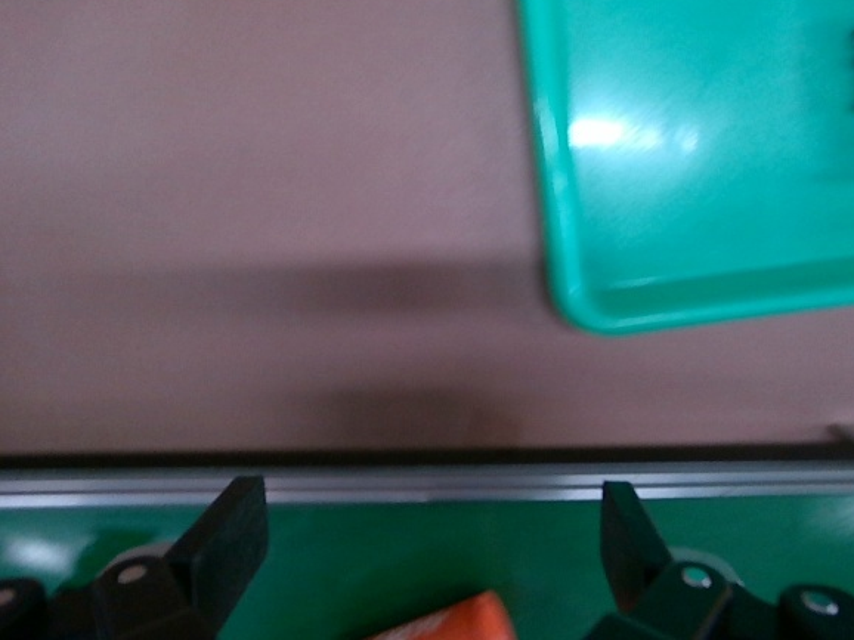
Say the green tray seen at x=708, y=123 is blown leftward. Does it drift toward the edge or the middle of the image? The middle
Which edge of the photo, left or right, is the green tray seen at x=708, y=123 farther from? Left
